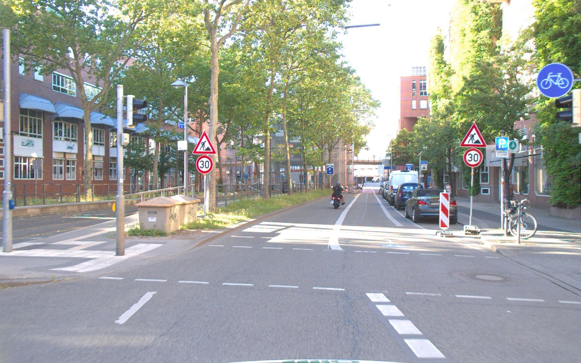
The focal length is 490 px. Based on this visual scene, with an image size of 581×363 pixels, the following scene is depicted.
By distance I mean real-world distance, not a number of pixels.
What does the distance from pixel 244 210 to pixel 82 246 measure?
11.7 meters

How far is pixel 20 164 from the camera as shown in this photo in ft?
148

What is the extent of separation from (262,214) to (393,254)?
11.2 metres

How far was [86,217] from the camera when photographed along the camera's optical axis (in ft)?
70.0

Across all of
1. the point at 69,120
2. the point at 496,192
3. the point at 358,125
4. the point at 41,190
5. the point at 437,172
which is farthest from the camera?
the point at 358,125

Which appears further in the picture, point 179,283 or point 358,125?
point 358,125

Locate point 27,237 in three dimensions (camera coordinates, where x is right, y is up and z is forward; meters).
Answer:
(-7.39, -1.55, 13.52)

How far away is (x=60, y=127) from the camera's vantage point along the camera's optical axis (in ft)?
165

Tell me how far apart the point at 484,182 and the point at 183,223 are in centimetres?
3233

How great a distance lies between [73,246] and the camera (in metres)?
11.1

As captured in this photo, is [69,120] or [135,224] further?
[69,120]

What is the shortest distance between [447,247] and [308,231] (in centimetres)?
477

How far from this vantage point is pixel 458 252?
11313 millimetres

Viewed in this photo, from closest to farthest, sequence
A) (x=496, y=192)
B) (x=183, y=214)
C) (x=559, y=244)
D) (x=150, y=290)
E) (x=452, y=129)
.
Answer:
(x=150, y=290) → (x=559, y=244) → (x=183, y=214) → (x=452, y=129) → (x=496, y=192)

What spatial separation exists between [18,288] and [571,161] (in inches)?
699

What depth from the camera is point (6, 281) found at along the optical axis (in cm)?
689

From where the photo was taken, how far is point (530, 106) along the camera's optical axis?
99.7 ft

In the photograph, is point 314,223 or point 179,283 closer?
point 179,283

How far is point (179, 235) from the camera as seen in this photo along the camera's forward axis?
1316 cm

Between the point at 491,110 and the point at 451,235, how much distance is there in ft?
48.2

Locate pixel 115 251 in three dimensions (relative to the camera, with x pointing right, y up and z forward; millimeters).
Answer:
(-3888, -1493, 10539)

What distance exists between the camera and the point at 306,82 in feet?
140

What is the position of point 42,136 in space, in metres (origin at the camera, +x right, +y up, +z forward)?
(-24.88, 3.95, 48.11)
